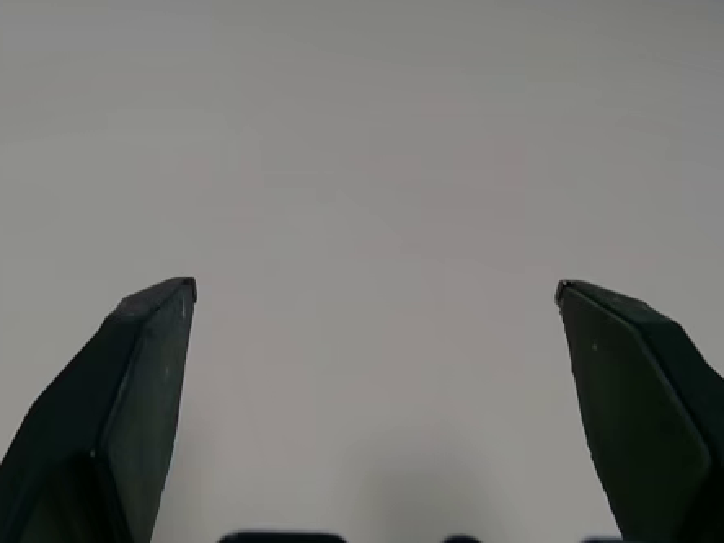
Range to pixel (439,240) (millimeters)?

~290mm

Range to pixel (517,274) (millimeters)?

~277mm

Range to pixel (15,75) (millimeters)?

~375mm

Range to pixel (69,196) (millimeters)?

~280mm

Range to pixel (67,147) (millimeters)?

~314mm

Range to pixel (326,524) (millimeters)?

~173mm

